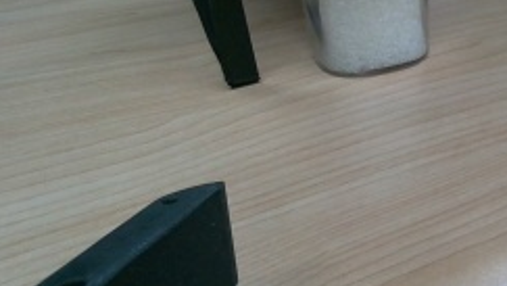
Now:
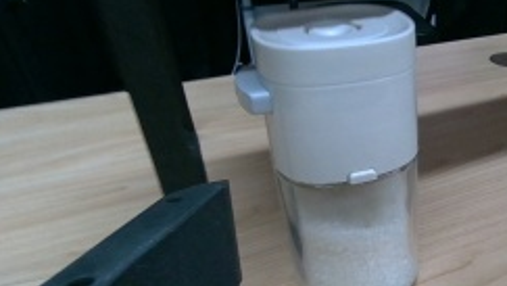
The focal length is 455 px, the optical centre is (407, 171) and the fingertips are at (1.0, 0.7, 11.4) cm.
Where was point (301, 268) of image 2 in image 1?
[318, 26]
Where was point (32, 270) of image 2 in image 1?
[57, 63]
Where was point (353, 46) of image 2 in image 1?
out of view
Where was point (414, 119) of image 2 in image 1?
out of view
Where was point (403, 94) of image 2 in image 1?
out of view
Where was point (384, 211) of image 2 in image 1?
out of view
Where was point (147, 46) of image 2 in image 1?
out of view
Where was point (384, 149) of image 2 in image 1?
out of view
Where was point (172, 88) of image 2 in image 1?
out of view
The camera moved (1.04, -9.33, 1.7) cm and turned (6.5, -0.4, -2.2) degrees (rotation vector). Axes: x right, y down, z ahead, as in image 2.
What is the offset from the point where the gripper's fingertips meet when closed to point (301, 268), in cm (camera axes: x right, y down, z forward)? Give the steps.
Match in image 1: (318, 26)
Lens distortion: small
Corrected for the turn = (318, 26) rotated by (-6.5, 0.4, 2.2) degrees = (328, 78)
Shift in y = 78 − 268 = -190 px
Pixels from centre = 78 − 171 = -93 px
Depth = (focal length × move down − pixels from centre × move ahead) ÷ shift = (455 × (-9.33) − (-93) × 1.7) ÷ (-190) = (-4245.15 − (-158.1)) ÷ (-190) = -4087.05 ÷ (-190) = 21.5 cm
Right of the camera = (x − centre x) × depth ÷ focal length = (301 − 407) × 21.5 ÷ 455 = -5.0 cm
Down from the camera = (y − centre y) × depth ÷ focal length = (268 − 171) × 21.5 ÷ 455 = 4.6 cm
From the fingertips = (right, down, depth) − fingertips = (-5.0, 4.6, 21.5) − (1.0, 0.7, 11.4) = (-6.0, 3.9, 10.1) cm
Would closing now pinch that exact spot? no
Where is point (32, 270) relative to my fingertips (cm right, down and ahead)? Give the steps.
Match in image 1: (57, 63)
Lens distortion: small
Corrected for the turn = (57, 63) rotated by (-6.5, 0.4, 2.2) degrees = (73, 104)
Shift in y = 104 − 270 = -166 px
Pixels from centre = 104 − 171 = -67 px
Depth = (focal length × move down − pixels from centre × move ahead) ÷ shift = (455 × (-9.33) − (-67) × 1.7) ÷ (-166) = (-4245.15 − (-113.9)) ÷ (-166) = -4131.25 ÷ (-166) = 24.9 cm
Right of the camera ≈ -20.8 cm
Down from the camera ≈ 5.5 cm
From the fingertips = (right, down, depth) − fingertips = (-20.8, 5.5, 24.9) − (1.0, 0.7, 11.4) = (-21.8, 4.8, 13.5) cm
Would closing now pinch that exact spot? no
